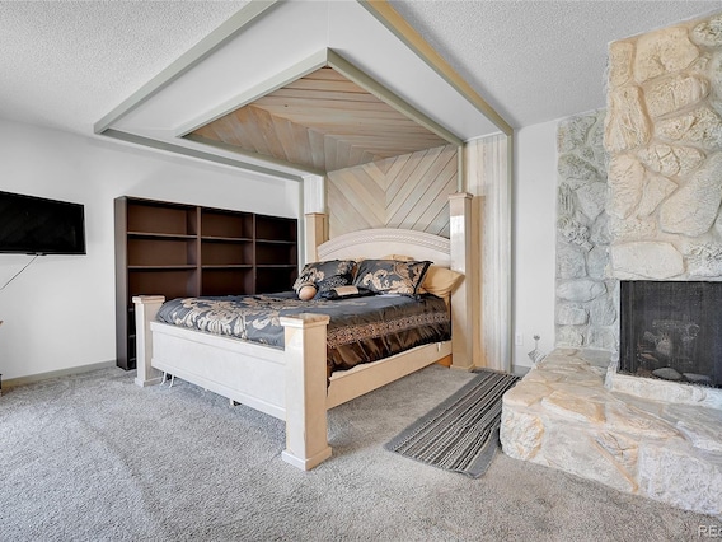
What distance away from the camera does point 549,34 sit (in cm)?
195

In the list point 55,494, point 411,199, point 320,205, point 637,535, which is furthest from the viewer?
point 320,205

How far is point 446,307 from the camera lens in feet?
11.0

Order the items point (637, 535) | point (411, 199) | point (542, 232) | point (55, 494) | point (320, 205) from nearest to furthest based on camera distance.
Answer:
point (637, 535) < point (55, 494) < point (542, 232) < point (411, 199) < point (320, 205)

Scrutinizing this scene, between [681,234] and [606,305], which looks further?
[606,305]

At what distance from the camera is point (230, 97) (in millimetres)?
2707

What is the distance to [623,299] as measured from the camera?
6.23 ft

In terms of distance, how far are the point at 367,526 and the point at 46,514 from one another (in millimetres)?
1301

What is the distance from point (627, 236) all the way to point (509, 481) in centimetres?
138

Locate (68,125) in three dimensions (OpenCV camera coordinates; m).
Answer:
(-2.59, -1.29, 3.27)

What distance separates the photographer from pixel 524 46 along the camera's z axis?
2.05m

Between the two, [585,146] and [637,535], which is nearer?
[637,535]

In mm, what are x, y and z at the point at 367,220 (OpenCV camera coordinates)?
(91, -608, 4332)

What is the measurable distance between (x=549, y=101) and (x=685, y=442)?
7.91ft

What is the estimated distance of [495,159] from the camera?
3.37 m

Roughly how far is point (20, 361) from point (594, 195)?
5.06 meters

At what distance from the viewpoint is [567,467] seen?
1678mm

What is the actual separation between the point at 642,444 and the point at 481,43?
218 cm

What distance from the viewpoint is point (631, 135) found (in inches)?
71.6

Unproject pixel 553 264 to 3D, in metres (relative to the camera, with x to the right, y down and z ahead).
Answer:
(1.70, -0.06, 3.10)

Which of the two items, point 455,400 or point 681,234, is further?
point 455,400

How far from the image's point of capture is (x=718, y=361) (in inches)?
65.9

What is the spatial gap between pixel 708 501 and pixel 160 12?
10.7 feet
